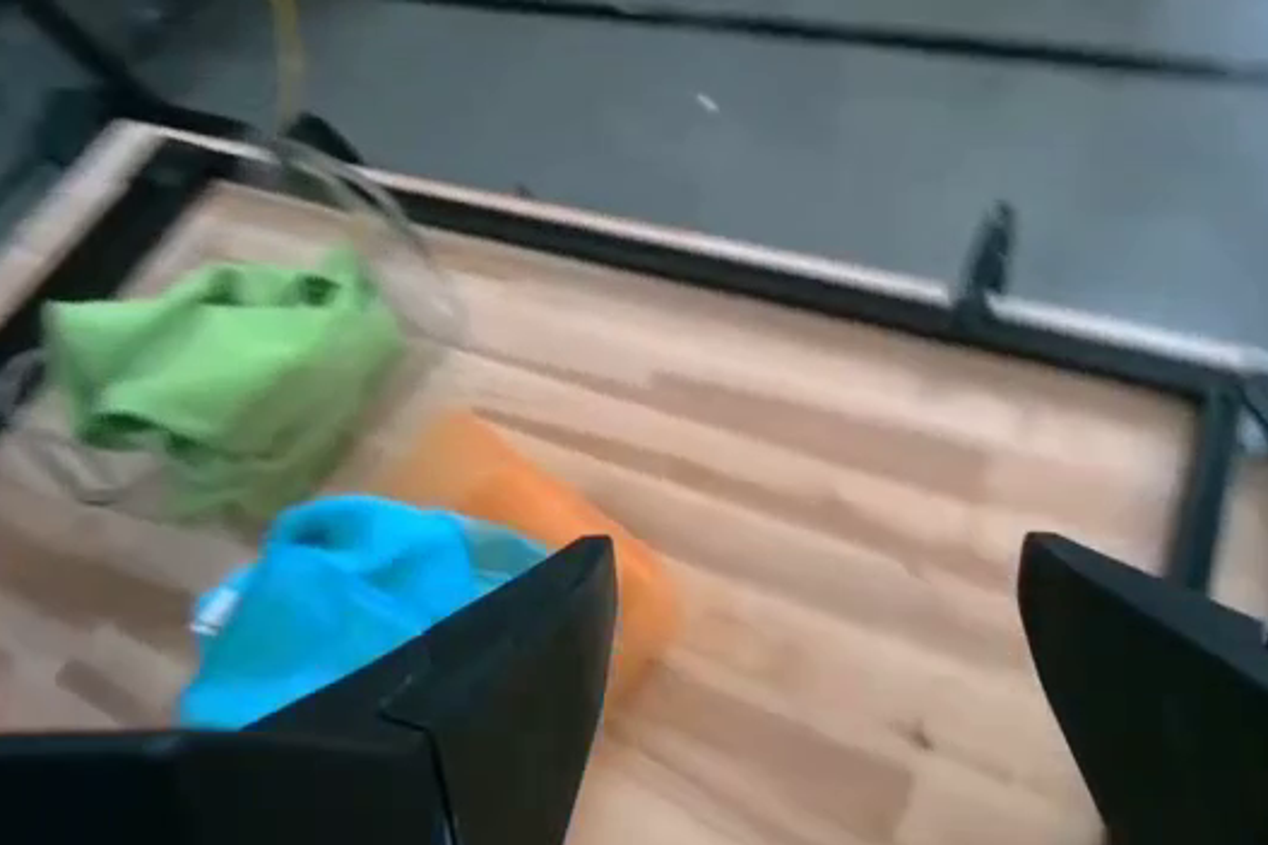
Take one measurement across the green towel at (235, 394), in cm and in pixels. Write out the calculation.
True span ≈ 16.8 cm
Opposite edges: (204, 267), (265, 517)
Span in pixels = √((265 - 204)² + (517 - 267)²) = 257 px
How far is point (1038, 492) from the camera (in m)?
0.445
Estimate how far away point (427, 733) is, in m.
0.058
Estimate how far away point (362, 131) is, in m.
2.198
